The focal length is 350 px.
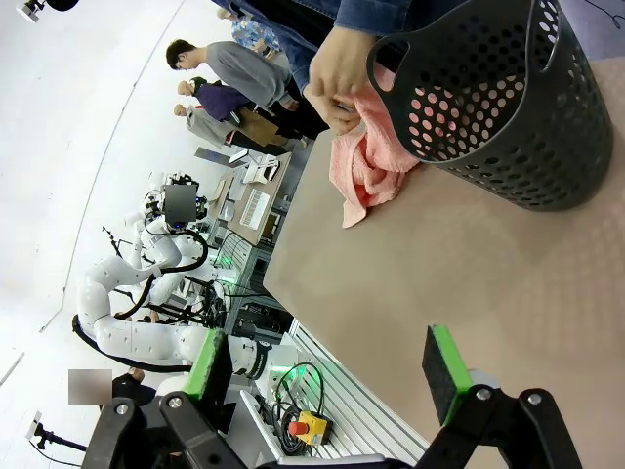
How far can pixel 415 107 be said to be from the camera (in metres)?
0.421

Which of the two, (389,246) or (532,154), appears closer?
(532,154)

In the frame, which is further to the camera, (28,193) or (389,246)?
(28,193)

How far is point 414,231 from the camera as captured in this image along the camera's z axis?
62.7 centimetres

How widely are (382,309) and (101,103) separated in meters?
3.727

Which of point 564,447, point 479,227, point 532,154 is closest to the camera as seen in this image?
point 564,447

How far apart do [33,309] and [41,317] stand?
13.1 cm

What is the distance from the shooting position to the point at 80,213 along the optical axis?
3187mm

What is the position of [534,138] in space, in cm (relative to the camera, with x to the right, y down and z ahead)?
(19.0, -8.8, 25.4)

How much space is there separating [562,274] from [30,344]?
4.269 m

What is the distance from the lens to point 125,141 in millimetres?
3248

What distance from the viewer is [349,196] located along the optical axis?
77.9cm

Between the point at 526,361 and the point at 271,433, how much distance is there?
3.081 ft

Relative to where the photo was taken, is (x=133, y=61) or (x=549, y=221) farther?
(x=133, y=61)

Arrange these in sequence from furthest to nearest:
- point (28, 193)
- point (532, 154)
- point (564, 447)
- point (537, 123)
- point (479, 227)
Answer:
1. point (28, 193)
2. point (479, 227)
3. point (532, 154)
4. point (537, 123)
5. point (564, 447)

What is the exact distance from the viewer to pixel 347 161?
0.739 m

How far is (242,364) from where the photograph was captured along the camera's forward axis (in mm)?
1034

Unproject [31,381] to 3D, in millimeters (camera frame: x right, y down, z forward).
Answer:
(-2767, 1379, 2475)

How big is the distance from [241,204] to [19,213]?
8.833 ft

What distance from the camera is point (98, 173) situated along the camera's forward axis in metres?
3.192

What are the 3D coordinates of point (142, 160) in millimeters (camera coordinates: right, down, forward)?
(-1803, -843, 3362)

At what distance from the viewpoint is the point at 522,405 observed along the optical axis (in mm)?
86

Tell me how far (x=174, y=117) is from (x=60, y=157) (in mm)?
1336
